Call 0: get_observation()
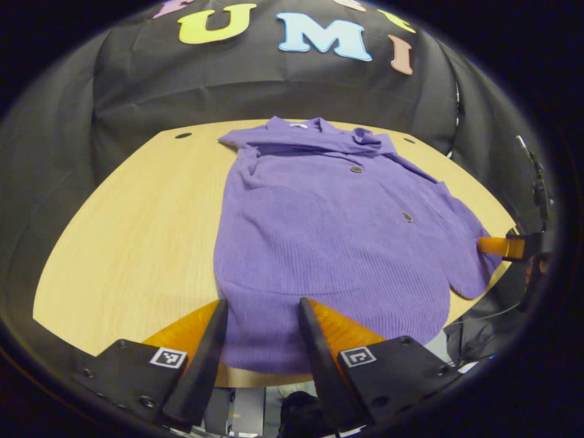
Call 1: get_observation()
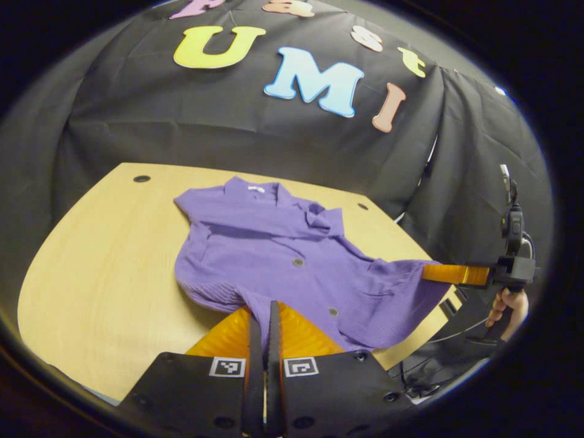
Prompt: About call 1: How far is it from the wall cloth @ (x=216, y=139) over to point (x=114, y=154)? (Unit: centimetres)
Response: About 48.0 centimeters, straight-line.

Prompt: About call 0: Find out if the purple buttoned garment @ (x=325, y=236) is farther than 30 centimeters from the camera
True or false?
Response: False

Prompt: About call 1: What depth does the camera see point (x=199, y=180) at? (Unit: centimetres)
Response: Maybe 57.9 centimeters.

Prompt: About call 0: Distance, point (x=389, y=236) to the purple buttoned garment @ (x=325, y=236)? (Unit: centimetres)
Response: They're about 8.1 centimeters apart.

